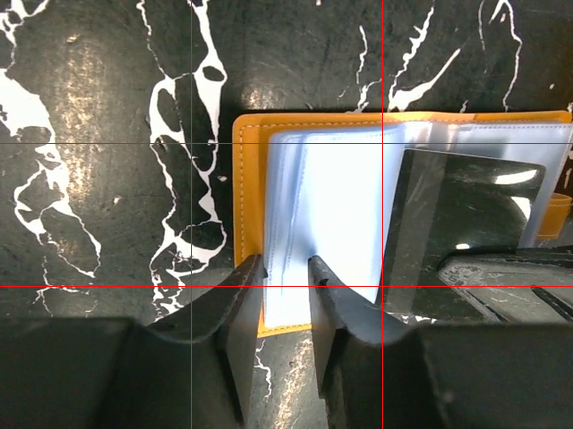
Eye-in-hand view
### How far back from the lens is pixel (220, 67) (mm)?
Roughly 119mm.

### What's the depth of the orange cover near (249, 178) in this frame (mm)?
It's about 132mm away.

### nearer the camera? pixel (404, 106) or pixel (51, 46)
Pixel (51, 46).

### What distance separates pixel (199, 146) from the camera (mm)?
I'd say 128mm.

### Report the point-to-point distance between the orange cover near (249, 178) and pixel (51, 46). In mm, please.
Roughly 73mm in a straight line.

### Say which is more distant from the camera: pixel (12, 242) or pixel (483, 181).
My answer is pixel (483, 181).

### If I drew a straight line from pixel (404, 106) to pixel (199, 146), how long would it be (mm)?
The distance is about 84mm.

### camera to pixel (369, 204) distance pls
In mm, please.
About 146mm from the camera.

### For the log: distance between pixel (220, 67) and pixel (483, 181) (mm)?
The distance is about 113mm.

